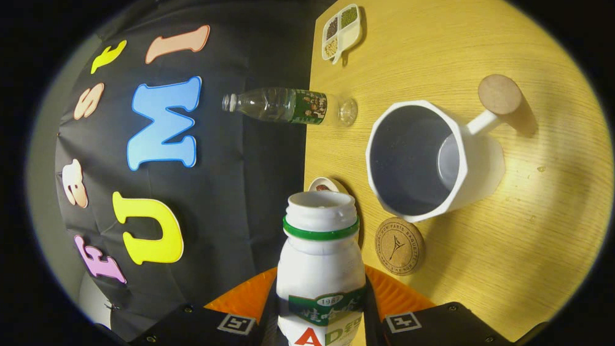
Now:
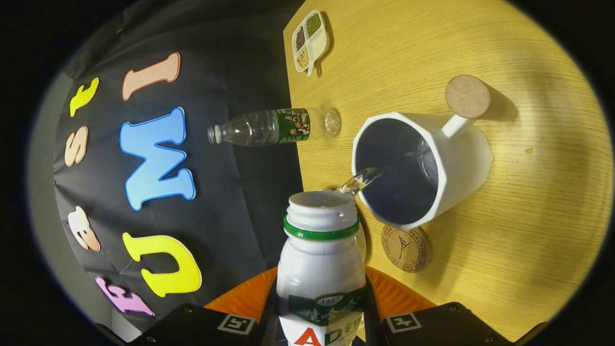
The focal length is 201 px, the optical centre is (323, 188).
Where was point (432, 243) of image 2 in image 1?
[427, 248]
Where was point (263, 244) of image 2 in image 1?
[253, 223]
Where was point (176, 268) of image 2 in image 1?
[159, 236]
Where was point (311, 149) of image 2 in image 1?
[321, 135]
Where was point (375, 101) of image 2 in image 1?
[396, 98]
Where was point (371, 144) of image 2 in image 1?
[390, 132]
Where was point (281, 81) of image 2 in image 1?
[305, 66]
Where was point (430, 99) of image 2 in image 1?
[454, 103]
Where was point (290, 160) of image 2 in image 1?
[297, 144]
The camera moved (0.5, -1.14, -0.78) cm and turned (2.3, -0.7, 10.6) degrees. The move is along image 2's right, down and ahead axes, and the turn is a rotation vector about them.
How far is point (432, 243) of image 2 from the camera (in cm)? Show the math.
In image 1: (427, 248)
Lens distortion: too large to triangulate
Depth by eye ≈ 19.7 cm
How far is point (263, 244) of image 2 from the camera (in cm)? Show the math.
In image 1: (253, 223)
Lens distortion: too large to triangulate
Depth by eye ≈ 63.2 cm
